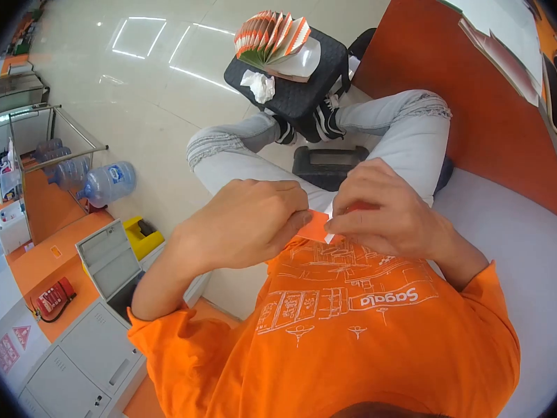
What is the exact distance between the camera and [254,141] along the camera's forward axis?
61.4 centimetres

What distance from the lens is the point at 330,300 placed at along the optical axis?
0.834 feet

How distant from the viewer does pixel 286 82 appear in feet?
1.67

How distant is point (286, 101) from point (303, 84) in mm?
69

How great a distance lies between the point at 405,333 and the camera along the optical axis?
0.529 feet

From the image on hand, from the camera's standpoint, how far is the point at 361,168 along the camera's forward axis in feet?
0.67

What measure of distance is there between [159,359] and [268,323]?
15.0cm

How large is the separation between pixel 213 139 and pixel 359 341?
1.571 ft

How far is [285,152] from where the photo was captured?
40.71 inches

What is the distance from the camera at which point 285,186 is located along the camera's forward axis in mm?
217

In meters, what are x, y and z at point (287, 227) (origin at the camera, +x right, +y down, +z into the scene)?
(0.009, 0.018, 0.212)

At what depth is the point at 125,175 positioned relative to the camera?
3.798 ft

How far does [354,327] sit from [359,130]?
2.005 ft

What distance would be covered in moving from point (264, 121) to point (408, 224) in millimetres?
624

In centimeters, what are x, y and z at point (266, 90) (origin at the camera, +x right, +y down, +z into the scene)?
(-3.3, -31.2, 50.3)

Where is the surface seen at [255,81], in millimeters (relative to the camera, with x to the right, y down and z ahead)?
(-62, -338, 492)

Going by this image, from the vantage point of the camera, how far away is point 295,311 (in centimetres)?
24.3
